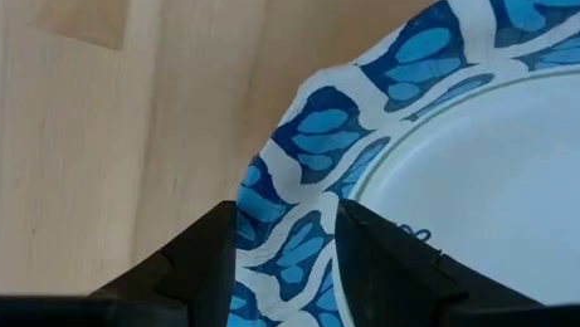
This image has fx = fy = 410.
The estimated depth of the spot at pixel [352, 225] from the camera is 0.092 meters.
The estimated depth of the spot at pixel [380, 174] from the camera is 0.118 meters.
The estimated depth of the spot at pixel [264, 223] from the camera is 0.101 meters.
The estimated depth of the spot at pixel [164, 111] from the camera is 0.136 meters.
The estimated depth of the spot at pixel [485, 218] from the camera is 0.127 meters.
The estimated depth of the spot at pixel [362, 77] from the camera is 0.090 meters.
